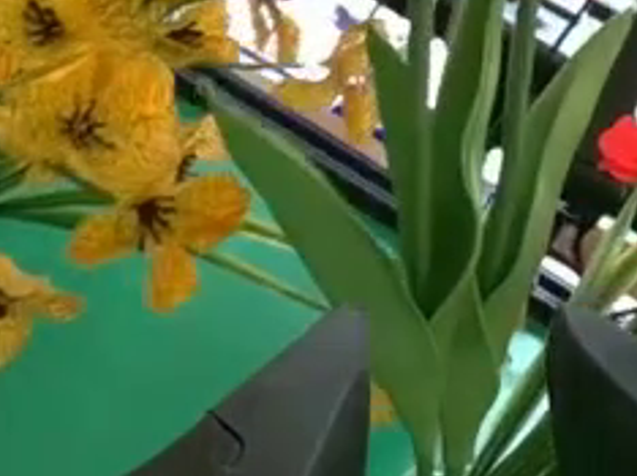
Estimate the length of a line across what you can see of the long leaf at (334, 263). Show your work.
Physical size ≈ 1.3 cm
Edges: (314, 277), (372, 240)
Size in the image = sqrt((372 - 314)^2 + (277 - 240)^2) = 69 px
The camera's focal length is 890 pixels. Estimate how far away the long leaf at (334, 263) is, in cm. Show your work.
Depth = focal length * physical size / size in the image = 890 * 1.3 / 69 = 16.8 cm
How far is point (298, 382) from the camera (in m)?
0.08
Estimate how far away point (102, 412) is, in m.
0.41
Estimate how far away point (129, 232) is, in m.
0.17
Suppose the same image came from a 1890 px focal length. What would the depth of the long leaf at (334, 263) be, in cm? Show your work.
Depth = focal length * physical size / size in the image = 1890 * 1.3 / 69 = 35.6 cm
